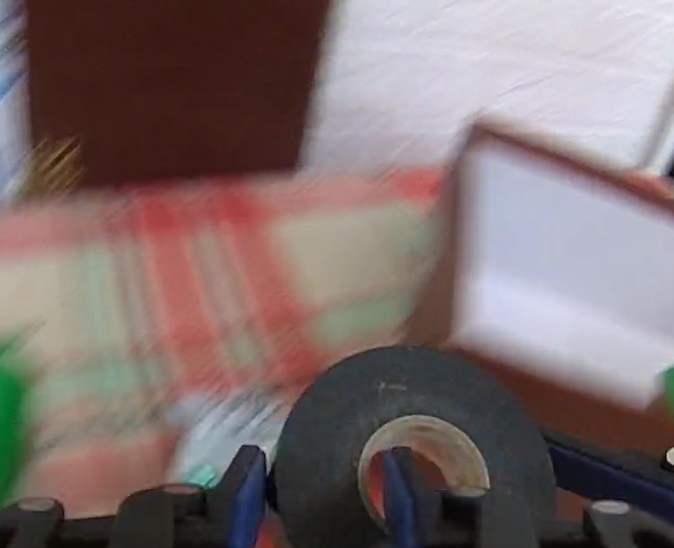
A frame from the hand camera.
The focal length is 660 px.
Question: Is the point at <406, 438> nearer to the point the photo was taken from than the point at <12, 222>? Answer yes or no.
Answer: Yes

Question: Give the 3D distance separating the point at <21, 114> and the point at <454, 70>. Report lengths in centimeters.
Answer: Somewhere around 33.1 cm.

Question: Which one is closer up, the point at <21, 114> or the point at <633, 520>?
Answer: It's the point at <633, 520>.

Question: Would you say the point at <101, 447> or the point at <454, 70> is farther from the camera?
Answer: The point at <454, 70> is the more distant one.

Question: Roughly how far is the point at <431, 149> from the point at <406, 438> in the actual scene (centimeters)?
Answer: About 44.1 cm, straight-line.

